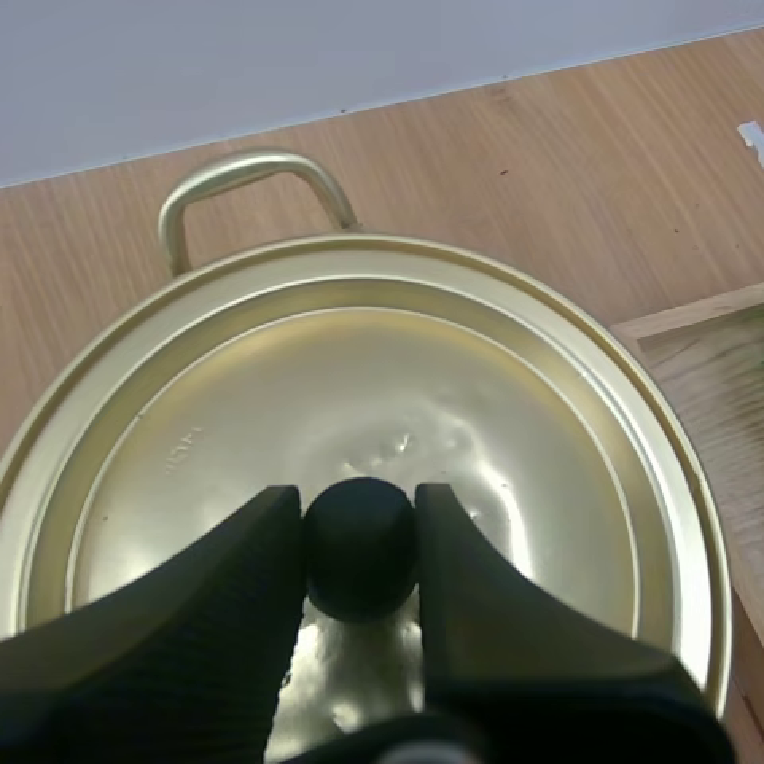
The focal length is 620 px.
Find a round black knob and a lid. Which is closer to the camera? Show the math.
Round black knob: at (358, 526), depth: about 12.0 cm
Lid: at (315, 362), depth: about 16.6 cm
Comparison: 12.0 < 16.6
Answer: round black knob
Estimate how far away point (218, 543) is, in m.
0.098
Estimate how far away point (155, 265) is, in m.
0.253
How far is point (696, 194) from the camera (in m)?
0.286
